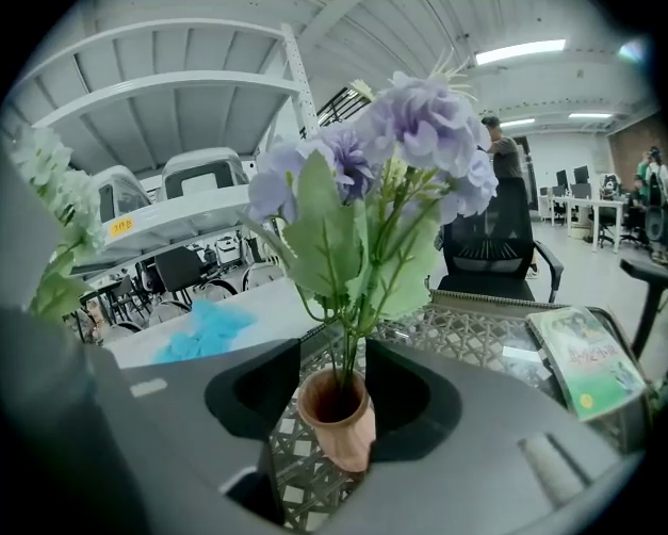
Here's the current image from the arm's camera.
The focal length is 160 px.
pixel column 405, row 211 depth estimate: 7.3 cm.
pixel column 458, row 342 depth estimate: 23.7 cm.
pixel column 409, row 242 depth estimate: 7.6 cm.
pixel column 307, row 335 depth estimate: 35.2 cm.
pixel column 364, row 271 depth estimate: 7.8 cm.
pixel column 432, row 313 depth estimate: 33.4 cm.
